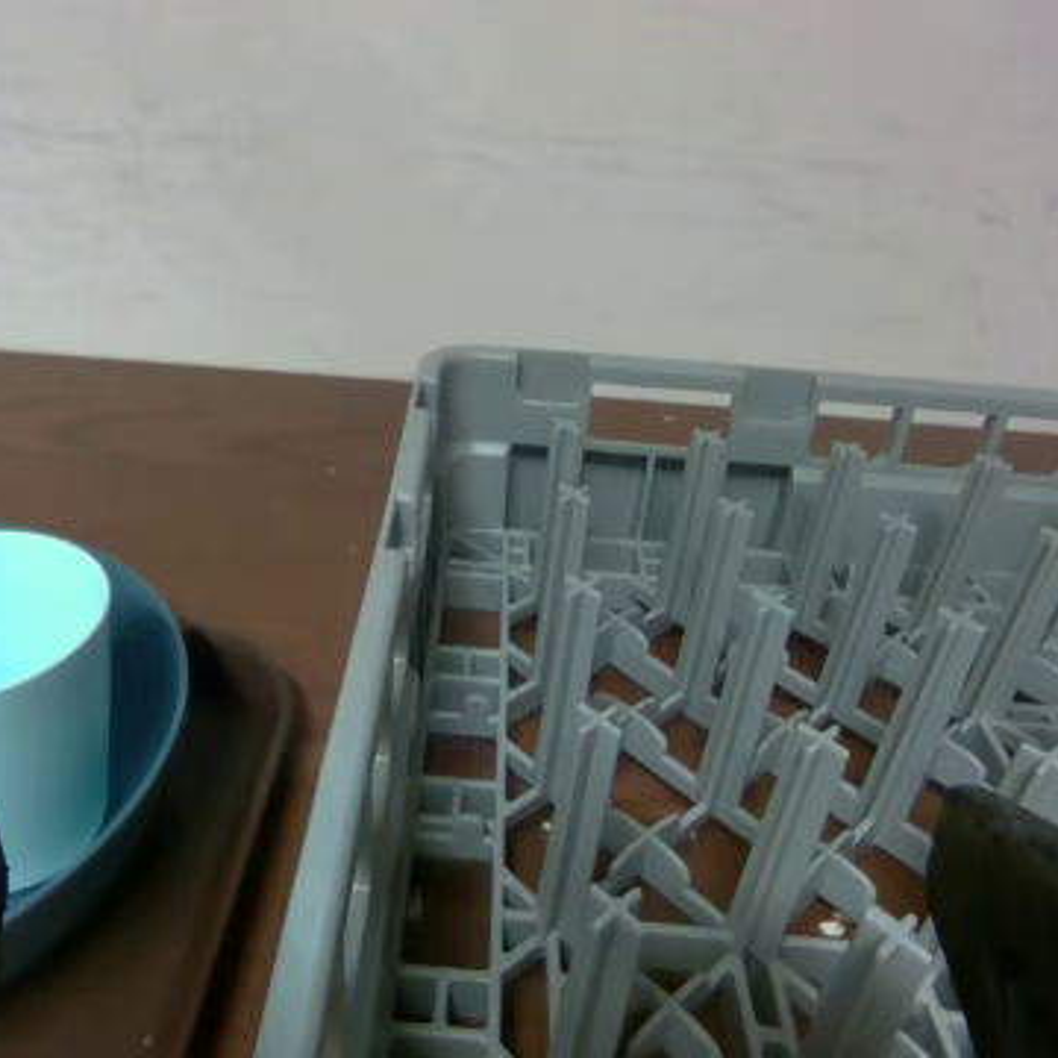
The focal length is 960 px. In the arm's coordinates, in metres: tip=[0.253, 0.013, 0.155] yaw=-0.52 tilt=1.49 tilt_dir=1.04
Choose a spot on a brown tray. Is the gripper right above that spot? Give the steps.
Brown tray: at (110, 1000)
Spot straight below the gripper: below the image
Error right in the image ≈ -0.081 m
Error up in the image ≈ 0.087 m
Image right, in the arm's axes = (cos(yaw), sin(yaw)) = (cos(-0.52), sin(-0.52)) = (0.868, -0.497)
Image up, in the arm's axes = (-sin(yaw), cos(yaw)) = (0.497, 0.868)
Move = error right * image right + error up * image up = -0.081 * (0.868, -0.497) + 0.087 * (0.497, 0.868) = (-0.027, 0.116) m
Goal = tip + move = (0.253, 0.013) + (-0.027, 0.116) = (0.226, 0.129) m
Length of the move = sqrt((-0.027)^2 + 0.116^2) = 0.119 m
Lined up (within 0.02 m)? 0.119 >= 0.02, so no
